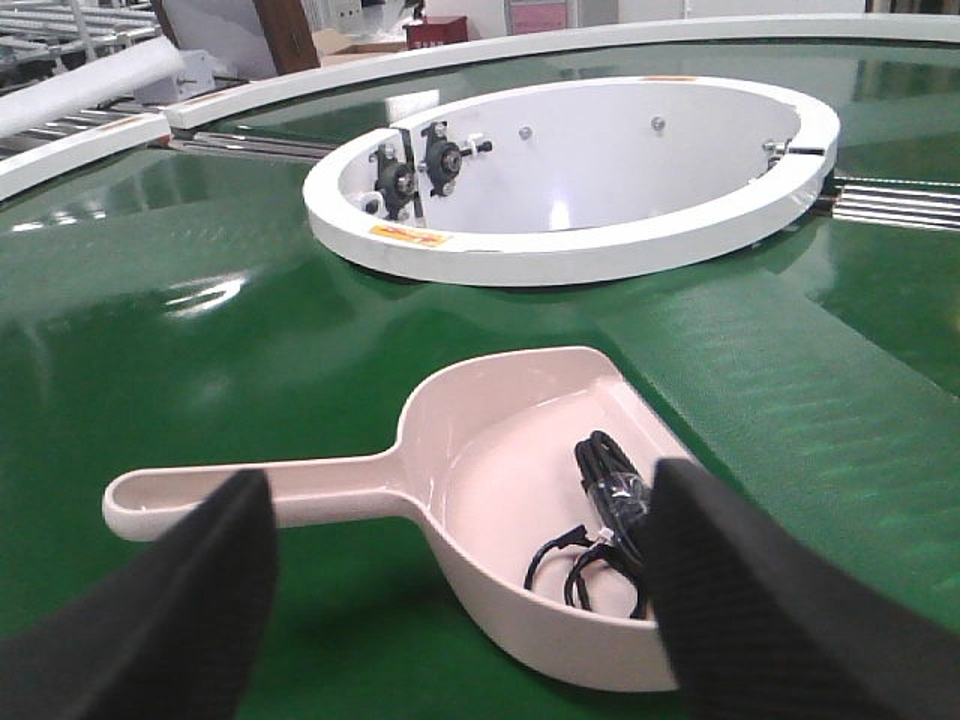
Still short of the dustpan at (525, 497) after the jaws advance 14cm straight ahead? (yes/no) yes
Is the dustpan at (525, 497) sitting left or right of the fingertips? right
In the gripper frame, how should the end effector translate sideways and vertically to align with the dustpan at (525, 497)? right by 3.9cm and down by 16.3cm
